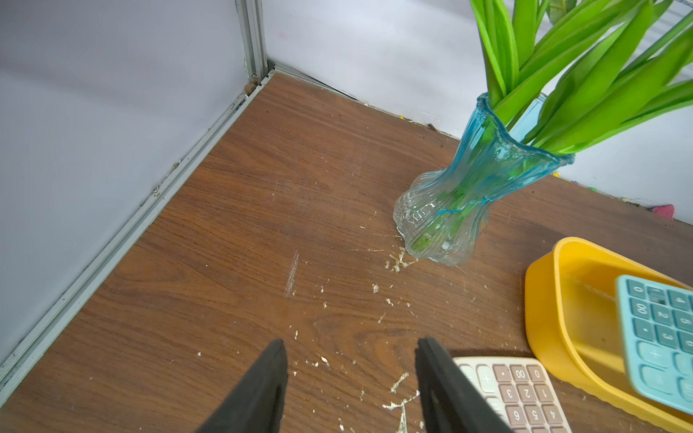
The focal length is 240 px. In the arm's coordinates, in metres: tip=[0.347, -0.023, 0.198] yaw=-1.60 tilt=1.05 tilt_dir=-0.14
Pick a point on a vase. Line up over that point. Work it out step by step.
Vase: pixel (441, 211)
Spot straight below the gripper: (313, 370)
Error right in the image ≈ 0.126 m
Error up in the image ≈ 0.141 m
Image right, in the arm's axes = (cos(yaw), sin(yaw)) = (cos(-1.60), sin(-1.60)) = (-0.029, -1.000)
Image up, in the arm's axes = (-sin(yaw), cos(yaw)) = (1.000, -0.029)
Move = error right × image right + error up × image up = 0.126 × (-0.029, -1.000) + 0.141 × (1.000, -0.029) = (0.137, -0.130) m
New position = tip + move = (0.347, -0.023) + (0.137, -0.130) = (0.484, -0.153) m
Length of the move = √(0.137² + (-0.130)²) = 0.189 m
Lined up already (within 0.02 m)? 0.189 ≥ 0.02, so no
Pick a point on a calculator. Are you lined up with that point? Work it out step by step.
Calculator: pixel (511, 381)
Spot straight below the gripper: (313, 370)
Error right in the image ≈ 0.212 m
Error up in the image ≈ -0.010 m
Image right, in the arm's axes = (cos(yaw), sin(yaw)) = (cos(-1.60), sin(-1.60)) = (-0.029, -1.000)
Image up, in the arm's axes = (-sin(yaw), cos(yaw)) = (1.000, -0.029)
Move = error right × image right + error up × image up = 0.212 × (-0.029, -1.000) + (-0.010) × (1.000, -0.029) = (-0.016, -0.212) m
New position = tip + move = (0.347, -0.023) + (-0.016, -0.212) = (0.331, -0.235) m
Length of the move = √((-0.016)² + (-0.212)²) = 0.213 m
Lined up (within 0.02 m)? 0.213 ≥ 0.02, so no
